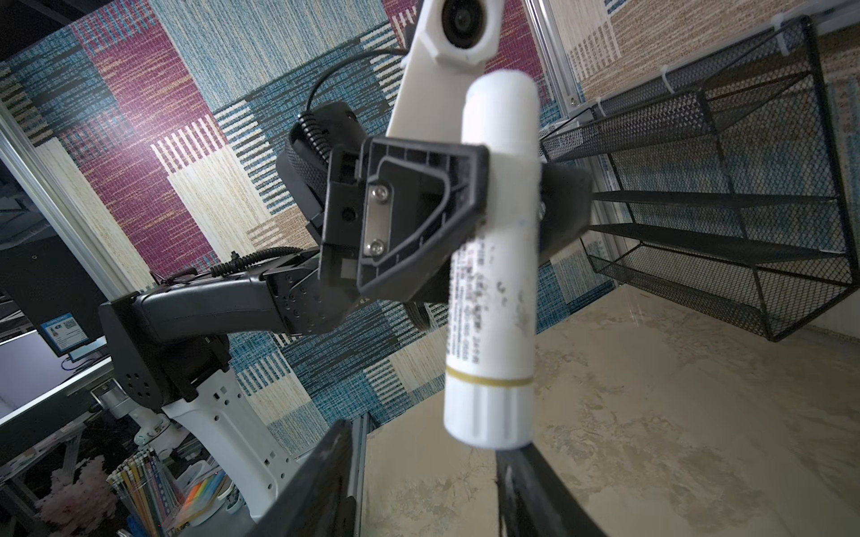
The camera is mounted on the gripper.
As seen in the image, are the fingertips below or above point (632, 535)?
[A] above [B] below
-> A
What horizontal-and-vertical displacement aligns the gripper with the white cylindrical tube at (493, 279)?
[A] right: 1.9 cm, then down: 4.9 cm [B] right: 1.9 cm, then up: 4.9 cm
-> B
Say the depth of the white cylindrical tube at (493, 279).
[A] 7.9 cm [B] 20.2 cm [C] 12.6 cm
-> A
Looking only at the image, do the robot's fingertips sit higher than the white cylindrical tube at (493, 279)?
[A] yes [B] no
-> B
